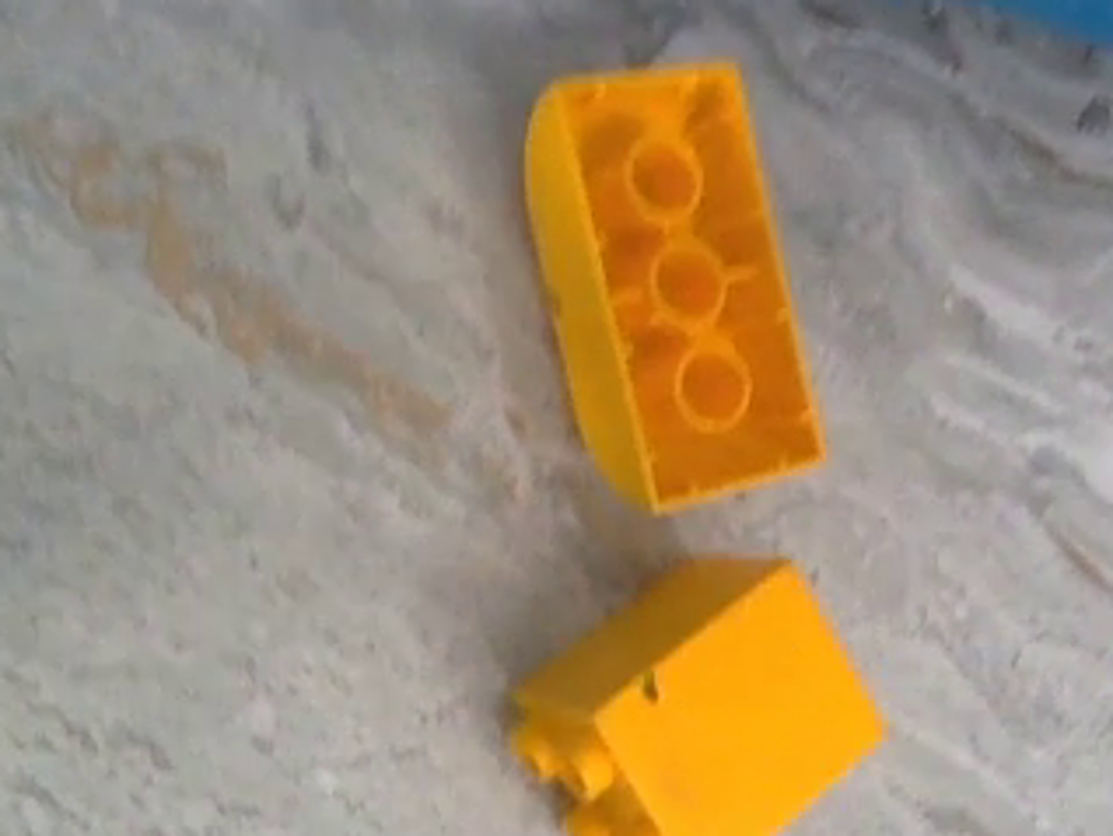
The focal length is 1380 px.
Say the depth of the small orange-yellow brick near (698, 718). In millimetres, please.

192mm

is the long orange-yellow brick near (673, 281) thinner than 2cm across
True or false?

false

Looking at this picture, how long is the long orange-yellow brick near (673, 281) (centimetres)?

6.4cm

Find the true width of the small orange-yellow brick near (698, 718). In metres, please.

0.050m

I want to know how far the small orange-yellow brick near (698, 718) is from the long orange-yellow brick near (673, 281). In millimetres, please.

66mm

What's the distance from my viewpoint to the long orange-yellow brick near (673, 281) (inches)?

8.3in

